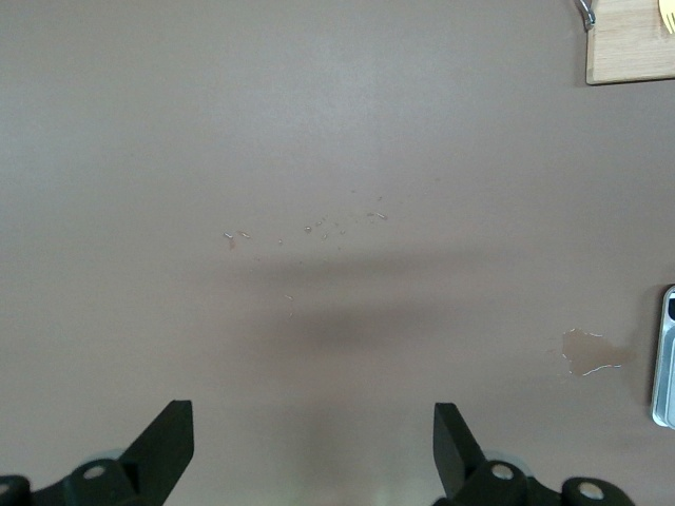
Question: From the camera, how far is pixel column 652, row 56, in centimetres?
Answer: 47.1

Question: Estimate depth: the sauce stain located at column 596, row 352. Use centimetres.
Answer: 55.7

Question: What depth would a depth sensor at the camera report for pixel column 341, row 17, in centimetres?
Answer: 48.1

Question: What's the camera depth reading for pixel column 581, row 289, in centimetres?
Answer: 53.9

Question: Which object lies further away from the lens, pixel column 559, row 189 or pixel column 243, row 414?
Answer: pixel column 243, row 414

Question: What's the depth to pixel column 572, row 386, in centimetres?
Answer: 56.9

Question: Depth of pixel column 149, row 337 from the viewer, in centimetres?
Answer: 57.8

